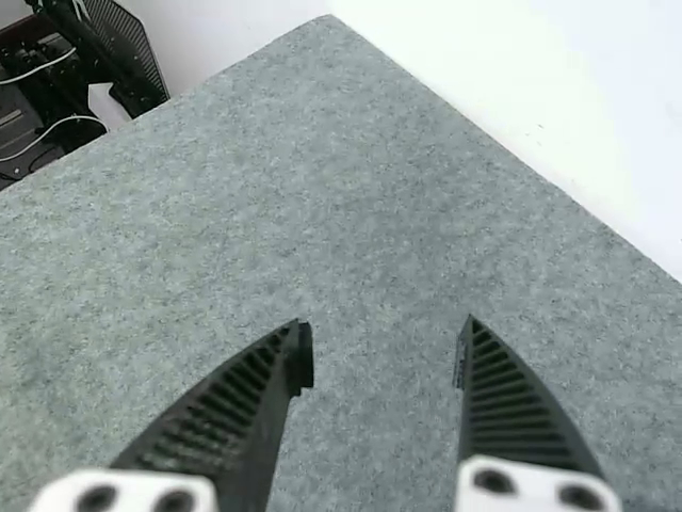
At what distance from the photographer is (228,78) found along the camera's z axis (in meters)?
0.426

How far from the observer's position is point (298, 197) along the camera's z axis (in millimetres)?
376

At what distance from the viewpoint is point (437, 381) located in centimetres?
31.9

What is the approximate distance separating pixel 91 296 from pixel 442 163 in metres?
0.283

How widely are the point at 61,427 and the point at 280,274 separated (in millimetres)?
179

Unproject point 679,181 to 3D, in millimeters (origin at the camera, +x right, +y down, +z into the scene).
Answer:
(213, -41, 300)

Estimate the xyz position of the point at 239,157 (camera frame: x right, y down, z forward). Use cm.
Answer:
(-7.8, -7.4, 39.5)

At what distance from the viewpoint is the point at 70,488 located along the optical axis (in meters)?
0.073

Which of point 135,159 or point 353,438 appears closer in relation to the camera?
point 353,438

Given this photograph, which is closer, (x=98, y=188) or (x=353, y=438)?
(x=353, y=438)

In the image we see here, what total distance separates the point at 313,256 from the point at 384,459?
5.66 inches

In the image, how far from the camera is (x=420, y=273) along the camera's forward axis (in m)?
0.345

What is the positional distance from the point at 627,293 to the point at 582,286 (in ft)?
0.094

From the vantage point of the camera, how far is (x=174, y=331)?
1.129ft

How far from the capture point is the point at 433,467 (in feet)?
0.971

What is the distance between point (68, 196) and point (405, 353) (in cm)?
29.5

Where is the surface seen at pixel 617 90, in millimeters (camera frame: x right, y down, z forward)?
(173, -97, 297)

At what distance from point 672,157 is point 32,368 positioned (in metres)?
0.445

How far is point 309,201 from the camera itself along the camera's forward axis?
37.4cm

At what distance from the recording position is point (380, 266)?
349 millimetres

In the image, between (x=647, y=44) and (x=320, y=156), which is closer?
(x=647, y=44)
